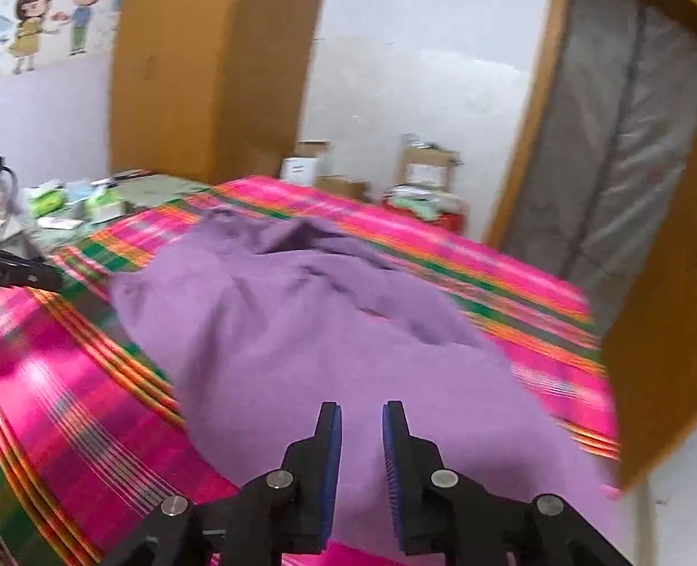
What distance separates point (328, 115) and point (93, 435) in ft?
5.019

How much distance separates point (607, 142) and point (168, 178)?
1889 millimetres

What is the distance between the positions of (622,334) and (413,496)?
182.8 centimetres

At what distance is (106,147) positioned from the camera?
4.394 ft

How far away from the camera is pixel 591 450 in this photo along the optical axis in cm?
24.3

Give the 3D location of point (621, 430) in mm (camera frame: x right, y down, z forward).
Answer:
(1040, 531, 921)

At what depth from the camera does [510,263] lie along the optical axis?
0.574 meters

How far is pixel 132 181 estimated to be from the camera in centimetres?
110.0

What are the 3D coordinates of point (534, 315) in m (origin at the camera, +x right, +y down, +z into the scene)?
(0.263, 0.041, 0.441)

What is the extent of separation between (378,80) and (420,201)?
22.77 inches

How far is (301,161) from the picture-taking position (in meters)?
1.480

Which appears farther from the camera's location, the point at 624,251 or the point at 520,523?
the point at 624,251

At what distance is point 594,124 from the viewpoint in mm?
1182

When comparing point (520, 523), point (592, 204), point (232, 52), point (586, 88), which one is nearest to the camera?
point (520, 523)

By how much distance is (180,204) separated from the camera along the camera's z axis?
581 mm

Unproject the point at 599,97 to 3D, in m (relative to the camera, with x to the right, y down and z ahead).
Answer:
(1.129, -0.902, 1.115)

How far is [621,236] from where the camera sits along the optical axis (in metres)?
1.345

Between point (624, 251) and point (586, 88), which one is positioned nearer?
point (586, 88)

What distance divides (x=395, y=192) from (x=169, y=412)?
1186mm

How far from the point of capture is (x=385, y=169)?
143.2cm

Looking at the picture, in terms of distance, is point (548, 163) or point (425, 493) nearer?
point (425, 493)

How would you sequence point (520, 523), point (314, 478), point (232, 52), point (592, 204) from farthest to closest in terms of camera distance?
point (592, 204) → point (232, 52) → point (314, 478) → point (520, 523)

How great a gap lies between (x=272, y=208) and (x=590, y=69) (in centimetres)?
157.6
